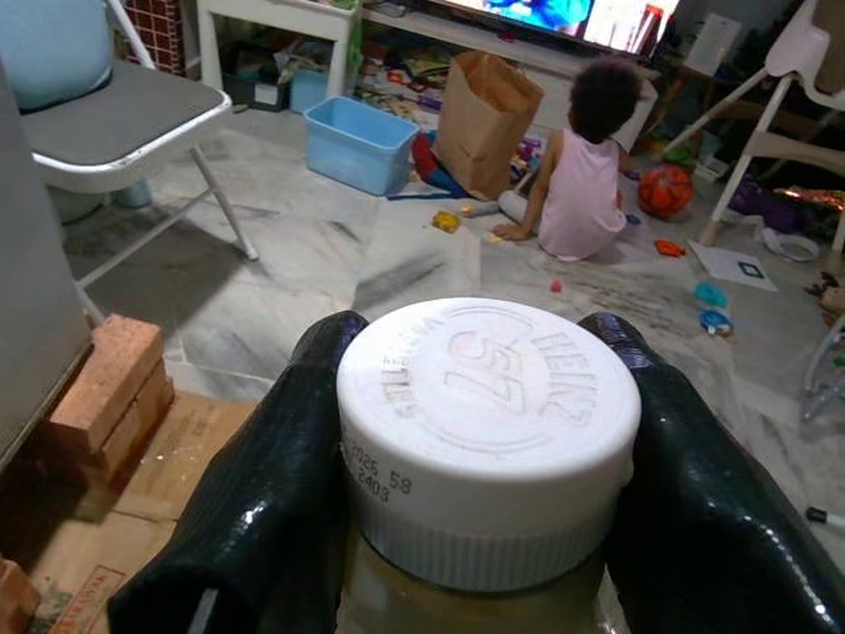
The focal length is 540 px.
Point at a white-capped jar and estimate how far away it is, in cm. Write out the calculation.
Pixel: (487, 422)
Edges: (341, 445), (633, 445)
Size in pixels = 633 - 341 = 292 px
Actual size ≈ 3.4 cm
Distance from the camera = focal length * actual size / size in pixels = 540 * 3.4 / 292 = 6.3 cm
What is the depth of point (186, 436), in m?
0.906
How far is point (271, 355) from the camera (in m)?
1.070
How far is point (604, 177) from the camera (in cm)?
141.0
